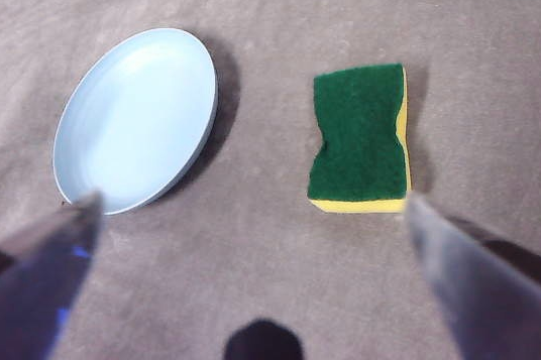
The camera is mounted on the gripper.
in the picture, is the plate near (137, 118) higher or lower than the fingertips higher
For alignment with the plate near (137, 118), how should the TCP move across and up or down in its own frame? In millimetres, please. left by 122 millimetres, down by 101 millimetres
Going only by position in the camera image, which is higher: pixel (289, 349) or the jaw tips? the jaw tips
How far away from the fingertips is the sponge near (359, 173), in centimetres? 18.3 centimetres
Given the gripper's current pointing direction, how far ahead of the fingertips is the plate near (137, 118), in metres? 0.325 metres
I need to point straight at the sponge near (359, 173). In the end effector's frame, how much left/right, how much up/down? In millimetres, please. right by 69 millimetres, down by 73 millimetres
